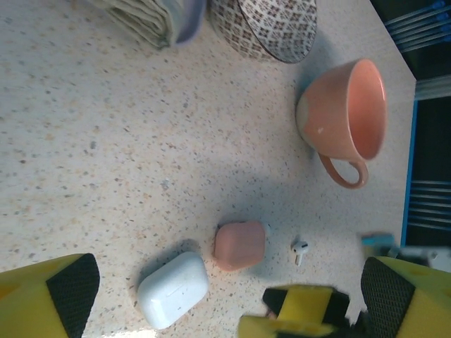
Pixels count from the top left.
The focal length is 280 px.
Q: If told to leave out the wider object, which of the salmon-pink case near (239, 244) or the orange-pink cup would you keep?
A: The salmon-pink case.
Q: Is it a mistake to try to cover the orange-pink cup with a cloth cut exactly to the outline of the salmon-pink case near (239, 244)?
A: Yes.
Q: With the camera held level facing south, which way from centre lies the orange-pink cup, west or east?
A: West.
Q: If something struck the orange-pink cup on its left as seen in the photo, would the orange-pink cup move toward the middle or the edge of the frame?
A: The edge.
